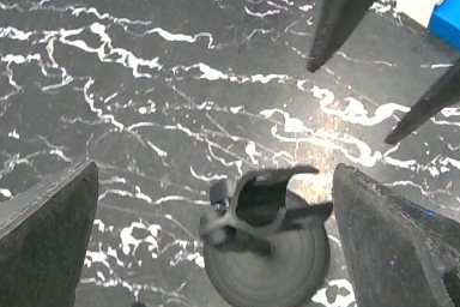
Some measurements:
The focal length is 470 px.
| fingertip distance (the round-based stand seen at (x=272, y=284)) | 30.1 centimeters. |
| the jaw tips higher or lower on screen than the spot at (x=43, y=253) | Higher. |
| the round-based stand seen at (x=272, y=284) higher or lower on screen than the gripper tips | Lower. |
